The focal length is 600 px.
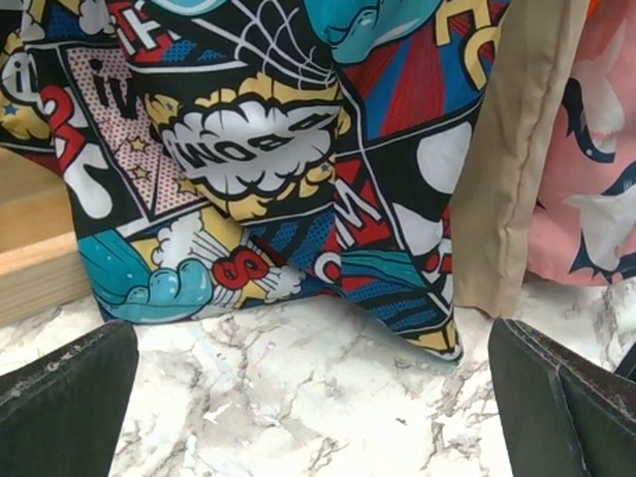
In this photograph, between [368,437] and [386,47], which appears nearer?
[386,47]

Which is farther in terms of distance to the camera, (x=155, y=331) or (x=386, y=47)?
(x=155, y=331)

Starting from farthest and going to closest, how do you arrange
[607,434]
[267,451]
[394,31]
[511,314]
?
[511,314] > [267,451] > [394,31] > [607,434]

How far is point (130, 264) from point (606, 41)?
353 mm

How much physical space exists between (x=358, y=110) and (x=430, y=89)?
0.149 ft

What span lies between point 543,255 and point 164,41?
0.33 meters

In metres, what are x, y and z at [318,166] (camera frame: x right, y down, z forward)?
(0.000, -0.044, 0.370)

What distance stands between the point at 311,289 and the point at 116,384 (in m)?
0.32

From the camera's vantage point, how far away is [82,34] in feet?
1.37

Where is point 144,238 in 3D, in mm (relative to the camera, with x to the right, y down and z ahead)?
(-113, 0, 399)

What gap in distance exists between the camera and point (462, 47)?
0.29 m

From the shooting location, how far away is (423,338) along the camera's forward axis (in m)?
0.42

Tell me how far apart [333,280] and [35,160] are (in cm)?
25.5

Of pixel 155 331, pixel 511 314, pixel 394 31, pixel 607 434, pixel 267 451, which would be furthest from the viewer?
pixel 511 314

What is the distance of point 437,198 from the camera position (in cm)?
33.6

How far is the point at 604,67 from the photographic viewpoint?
1.349ft

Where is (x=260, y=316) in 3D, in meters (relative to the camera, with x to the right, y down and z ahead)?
(-0.042, 0.058, 0.445)

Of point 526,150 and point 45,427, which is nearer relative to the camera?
point 45,427

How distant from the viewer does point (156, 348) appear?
1.332 feet

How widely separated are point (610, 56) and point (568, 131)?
58mm

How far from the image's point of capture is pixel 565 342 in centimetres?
51.3

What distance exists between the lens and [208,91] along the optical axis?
36.0 cm

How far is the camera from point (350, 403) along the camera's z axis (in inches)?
16.39
